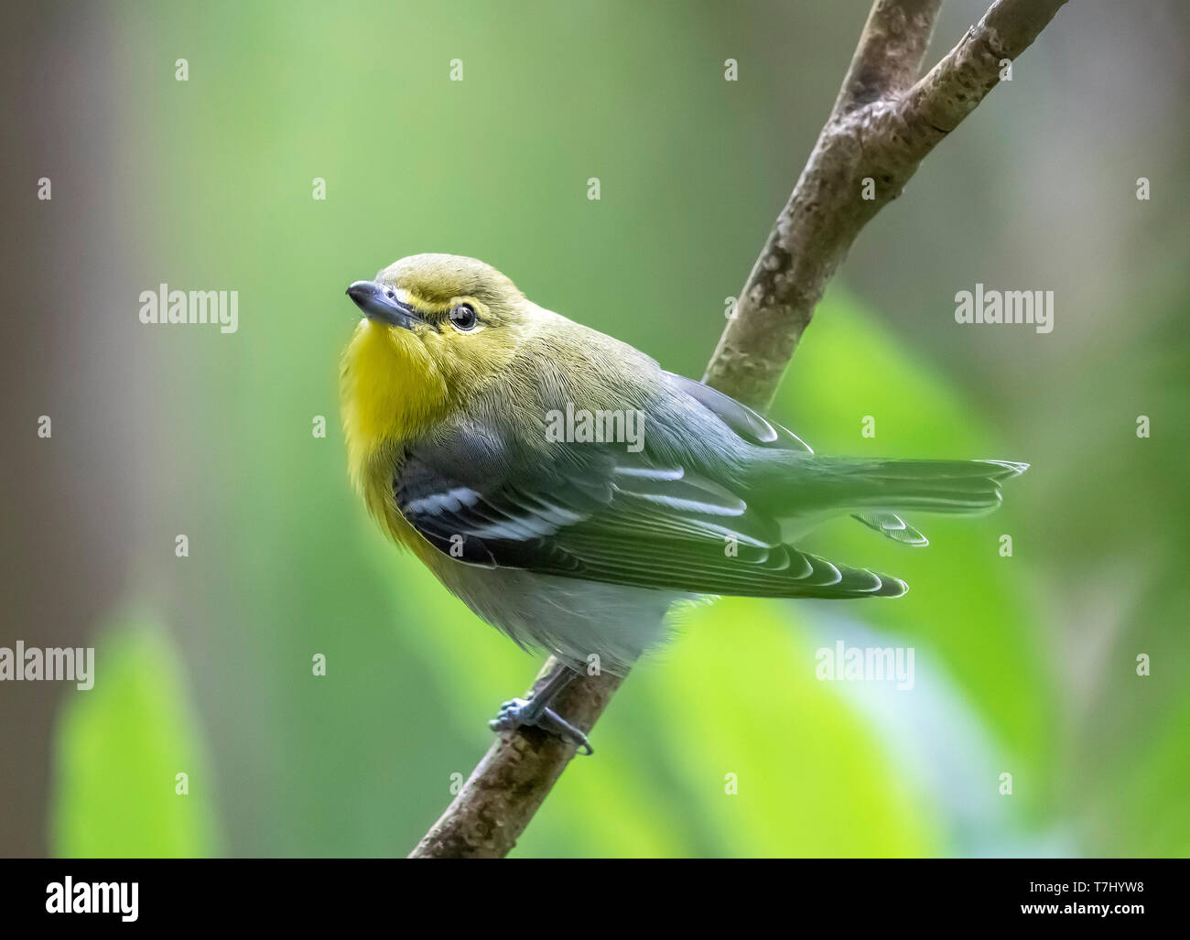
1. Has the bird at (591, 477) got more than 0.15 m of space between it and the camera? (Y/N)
Y.
